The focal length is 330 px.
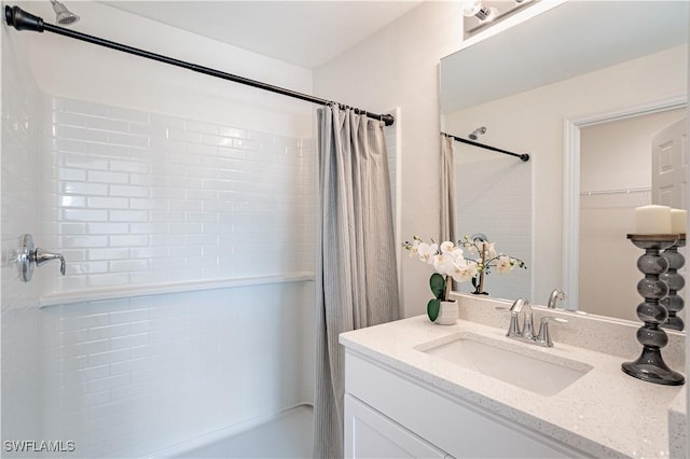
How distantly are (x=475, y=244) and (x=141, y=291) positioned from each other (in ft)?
5.52

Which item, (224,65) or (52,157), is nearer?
(52,157)

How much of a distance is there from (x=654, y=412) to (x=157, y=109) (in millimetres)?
2292

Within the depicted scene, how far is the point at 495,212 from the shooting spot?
1.41m

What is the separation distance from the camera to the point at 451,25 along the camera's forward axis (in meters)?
1.51

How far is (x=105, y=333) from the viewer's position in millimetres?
1687

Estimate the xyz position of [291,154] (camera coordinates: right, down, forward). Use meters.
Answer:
(-0.37, -0.52, 2.33)

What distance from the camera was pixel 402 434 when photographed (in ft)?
3.32

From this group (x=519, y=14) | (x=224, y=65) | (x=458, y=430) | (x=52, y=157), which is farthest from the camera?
(x=224, y=65)

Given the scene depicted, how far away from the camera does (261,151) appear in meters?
2.18

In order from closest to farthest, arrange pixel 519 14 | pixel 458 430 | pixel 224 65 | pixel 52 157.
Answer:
pixel 458 430
pixel 519 14
pixel 52 157
pixel 224 65

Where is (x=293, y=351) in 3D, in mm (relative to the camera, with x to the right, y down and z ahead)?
(-358, 856, 2328)

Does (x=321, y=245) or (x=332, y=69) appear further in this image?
(x=332, y=69)

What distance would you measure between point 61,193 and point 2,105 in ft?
2.34

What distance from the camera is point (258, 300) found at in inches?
85.8

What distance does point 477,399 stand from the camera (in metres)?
0.82

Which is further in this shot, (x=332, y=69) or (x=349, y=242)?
(x=332, y=69)

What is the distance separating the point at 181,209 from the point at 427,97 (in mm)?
1458

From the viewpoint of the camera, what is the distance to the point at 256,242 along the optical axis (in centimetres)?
217

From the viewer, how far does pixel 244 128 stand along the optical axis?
2.12 meters

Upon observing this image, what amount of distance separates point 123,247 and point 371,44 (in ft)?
5.77

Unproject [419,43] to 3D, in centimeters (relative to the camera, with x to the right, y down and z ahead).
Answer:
(37, -92, 164)

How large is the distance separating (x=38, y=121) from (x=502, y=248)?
2073 millimetres
